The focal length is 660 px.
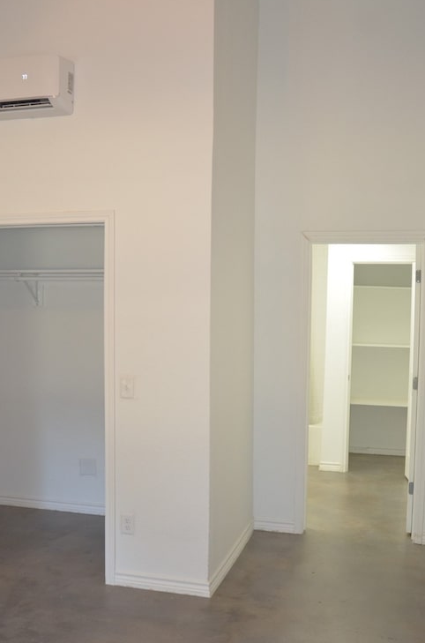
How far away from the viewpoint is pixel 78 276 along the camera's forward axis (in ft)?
15.8

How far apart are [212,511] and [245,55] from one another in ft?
9.12

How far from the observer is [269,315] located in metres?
4.60

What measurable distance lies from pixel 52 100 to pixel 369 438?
5.15 m

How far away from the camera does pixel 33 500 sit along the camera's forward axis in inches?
196

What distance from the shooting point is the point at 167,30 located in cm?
350

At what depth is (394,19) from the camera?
4428mm

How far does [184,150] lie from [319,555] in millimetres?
2599

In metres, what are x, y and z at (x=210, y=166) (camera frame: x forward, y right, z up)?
(3.43, -0.01, 0.80)

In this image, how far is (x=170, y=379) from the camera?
3503 millimetres

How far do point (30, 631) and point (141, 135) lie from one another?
2.55 m

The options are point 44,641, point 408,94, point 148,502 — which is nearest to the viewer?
point 44,641

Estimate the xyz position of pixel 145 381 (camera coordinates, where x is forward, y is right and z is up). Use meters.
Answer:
(3.55, -0.36, -0.32)

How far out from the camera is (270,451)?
4.60 meters

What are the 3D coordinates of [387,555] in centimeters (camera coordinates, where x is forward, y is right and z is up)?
(416, 111, -149)

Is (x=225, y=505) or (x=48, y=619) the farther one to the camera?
(x=225, y=505)

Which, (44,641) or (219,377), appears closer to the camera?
(44,641)

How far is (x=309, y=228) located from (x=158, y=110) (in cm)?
148

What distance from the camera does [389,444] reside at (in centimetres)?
718

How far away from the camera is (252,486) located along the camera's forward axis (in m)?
4.62

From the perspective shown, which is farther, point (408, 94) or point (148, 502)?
point (408, 94)

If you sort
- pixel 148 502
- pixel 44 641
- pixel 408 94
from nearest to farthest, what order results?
pixel 44 641 < pixel 148 502 < pixel 408 94

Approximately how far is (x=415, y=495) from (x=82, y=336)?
2.60 meters
